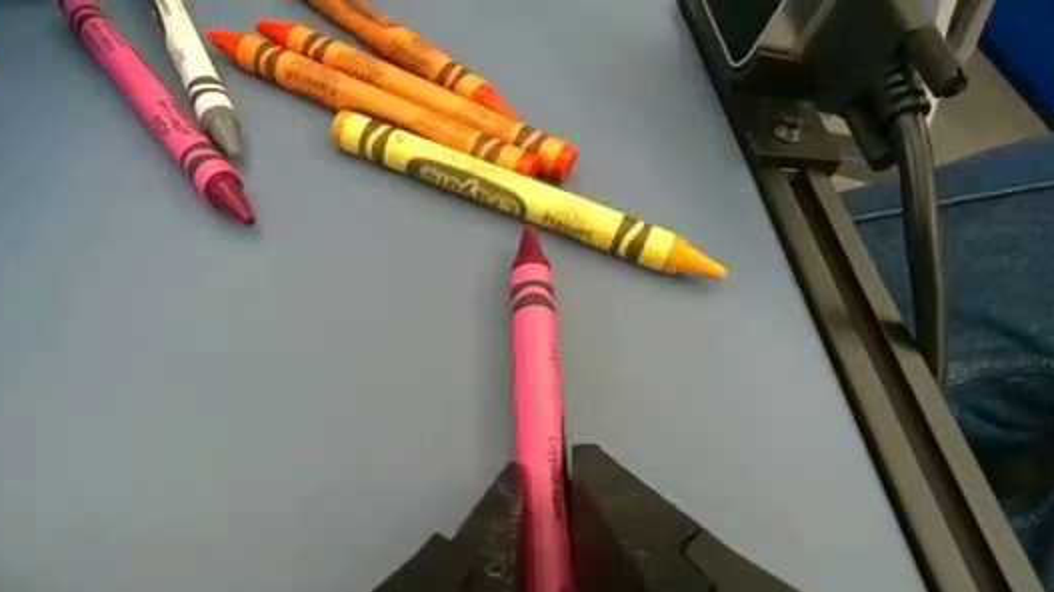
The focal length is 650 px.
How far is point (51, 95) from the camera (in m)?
0.15
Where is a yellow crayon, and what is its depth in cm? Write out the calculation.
Location: (525, 195)
Opposite edges: (332, 124), (725, 276)
Size in pixels = sqrt((725 - 332)**2 + (276 - 124)**2) = 421 px
Actual size ~ 9.3 cm
Distance from the camera = focal length * actual size / size in pixels = 650 * 9.3 / 421 = 14.4 cm
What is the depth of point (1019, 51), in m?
1.79
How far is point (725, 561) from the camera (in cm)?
6.7
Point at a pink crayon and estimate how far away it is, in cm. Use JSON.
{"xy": [535, 433], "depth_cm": 10.4}
